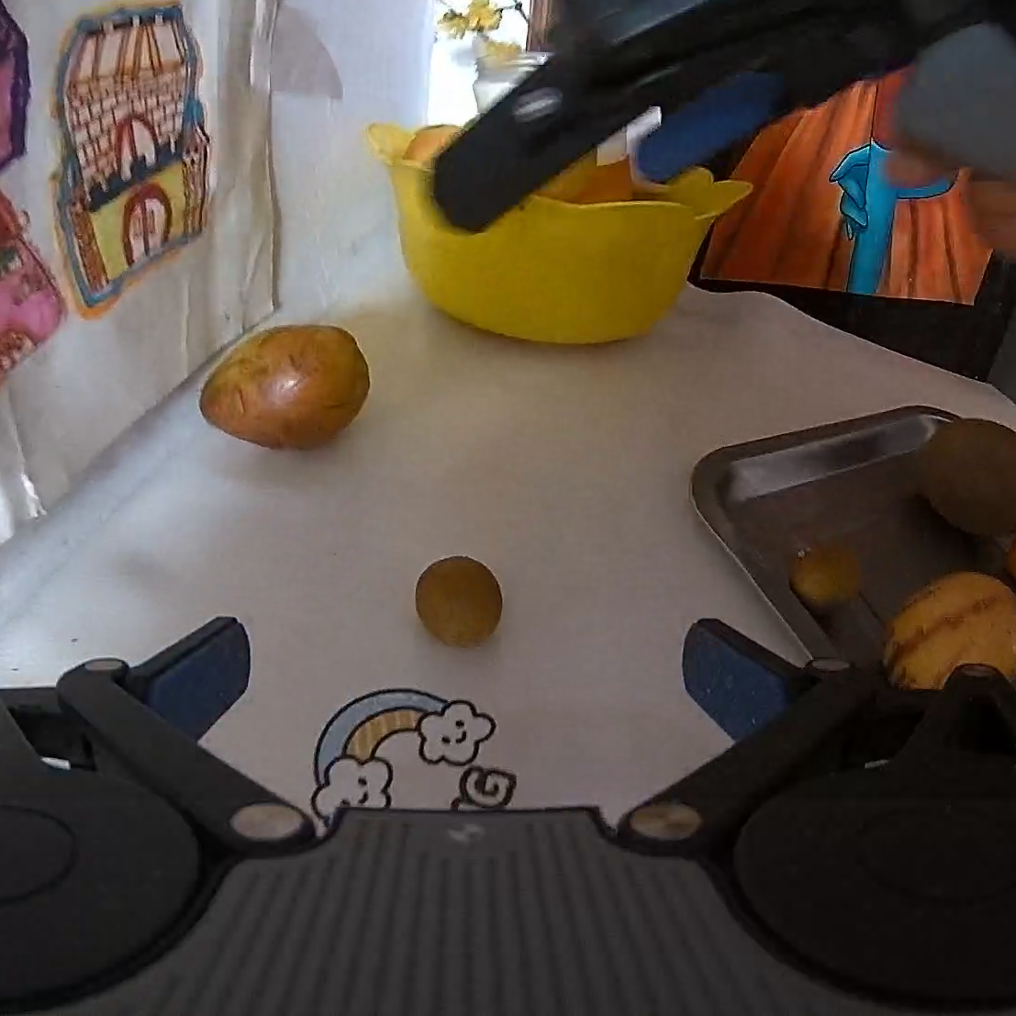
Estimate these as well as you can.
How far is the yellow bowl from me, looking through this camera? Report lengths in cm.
Depth: 31.5 centimetres.
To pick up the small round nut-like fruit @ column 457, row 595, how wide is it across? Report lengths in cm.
Just about 2.7 centimetres.
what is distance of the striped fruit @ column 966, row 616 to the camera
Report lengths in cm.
Around 17.0 centimetres.
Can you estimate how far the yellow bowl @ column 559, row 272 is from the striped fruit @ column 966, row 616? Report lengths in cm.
Straight line: 23.2 centimetres.
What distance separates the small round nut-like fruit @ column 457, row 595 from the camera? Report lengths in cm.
Maybe 20.1 centimetres.
